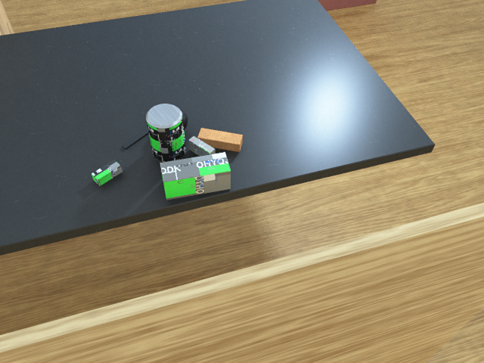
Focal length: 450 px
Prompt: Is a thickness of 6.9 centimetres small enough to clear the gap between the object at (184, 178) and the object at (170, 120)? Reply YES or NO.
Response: NO

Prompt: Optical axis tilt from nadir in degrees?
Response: 40

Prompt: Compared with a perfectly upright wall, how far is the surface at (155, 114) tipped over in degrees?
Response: 90

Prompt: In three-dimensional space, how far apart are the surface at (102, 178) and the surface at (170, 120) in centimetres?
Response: 18.5

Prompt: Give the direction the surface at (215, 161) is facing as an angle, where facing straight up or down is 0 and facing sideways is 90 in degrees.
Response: 0

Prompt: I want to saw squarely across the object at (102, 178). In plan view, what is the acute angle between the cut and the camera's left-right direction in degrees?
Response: 43

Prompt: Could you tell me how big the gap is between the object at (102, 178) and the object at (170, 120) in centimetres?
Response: 7.5

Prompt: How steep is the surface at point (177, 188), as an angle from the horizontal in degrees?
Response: 90

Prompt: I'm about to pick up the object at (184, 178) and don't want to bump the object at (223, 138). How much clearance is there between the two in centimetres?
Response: 6.0

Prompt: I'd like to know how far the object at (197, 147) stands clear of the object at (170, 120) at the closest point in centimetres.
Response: 0.7

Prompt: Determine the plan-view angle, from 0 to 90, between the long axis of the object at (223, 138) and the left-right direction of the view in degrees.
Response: 12

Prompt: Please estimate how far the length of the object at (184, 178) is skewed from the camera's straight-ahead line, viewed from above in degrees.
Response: 75

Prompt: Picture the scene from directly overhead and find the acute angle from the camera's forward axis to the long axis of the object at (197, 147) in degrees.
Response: 53

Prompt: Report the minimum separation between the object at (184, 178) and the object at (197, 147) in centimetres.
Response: 2.9

